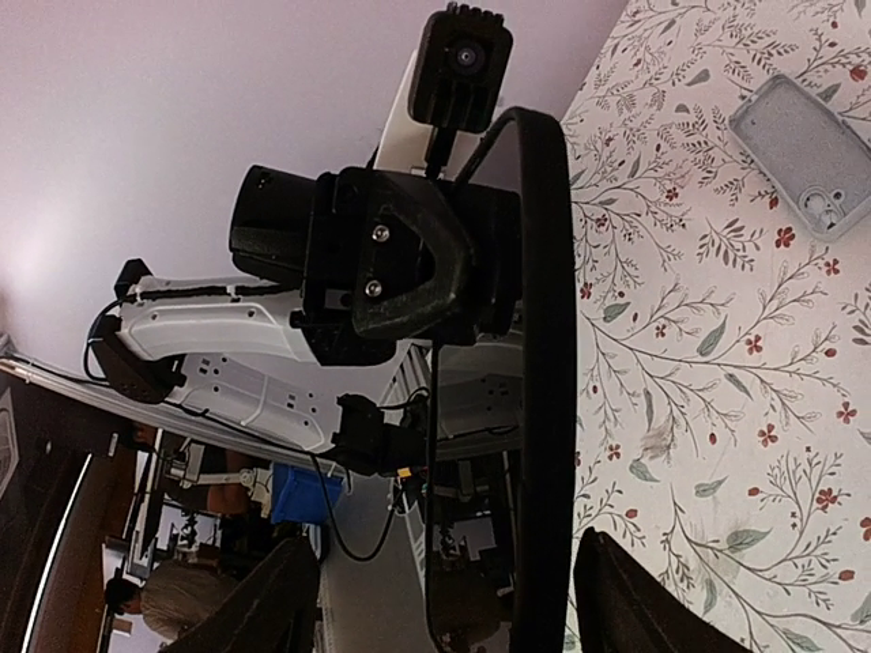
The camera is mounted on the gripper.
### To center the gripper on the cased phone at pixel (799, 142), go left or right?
Measured against the claw, the cased phone at pixel (799, 142) lies right.

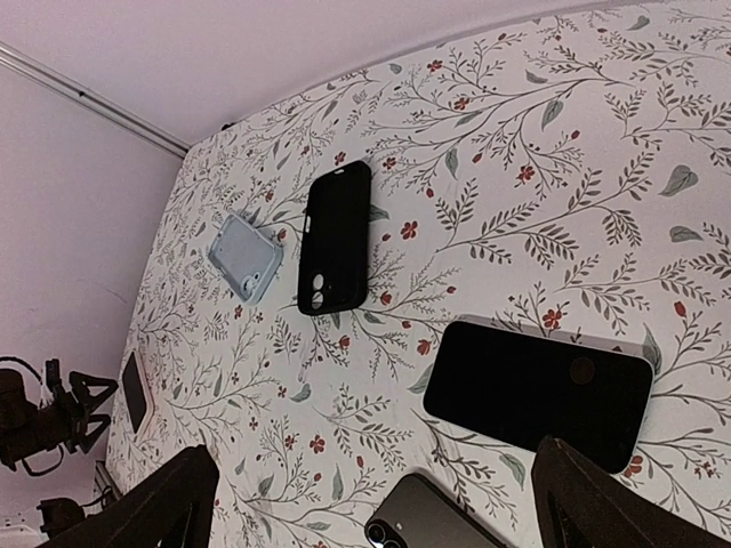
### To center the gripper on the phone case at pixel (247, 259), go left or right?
Measured against the claw, the phone case at pixel (247, 259) lies left.

